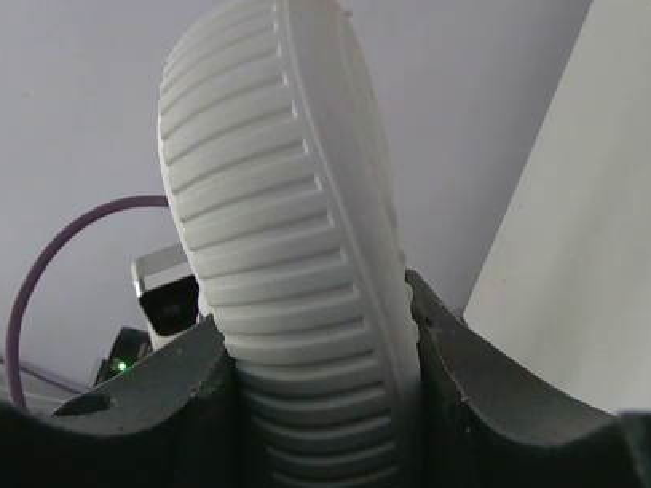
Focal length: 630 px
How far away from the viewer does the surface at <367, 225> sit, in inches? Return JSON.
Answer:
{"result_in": 3.4}
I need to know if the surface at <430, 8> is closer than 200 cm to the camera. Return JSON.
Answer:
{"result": true}
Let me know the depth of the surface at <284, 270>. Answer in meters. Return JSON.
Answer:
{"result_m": 0.086}
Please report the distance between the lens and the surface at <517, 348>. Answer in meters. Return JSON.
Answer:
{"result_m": 0.701}
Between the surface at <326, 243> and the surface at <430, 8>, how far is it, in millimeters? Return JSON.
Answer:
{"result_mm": 760}
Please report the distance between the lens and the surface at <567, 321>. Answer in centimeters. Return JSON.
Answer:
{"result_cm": 61.5}
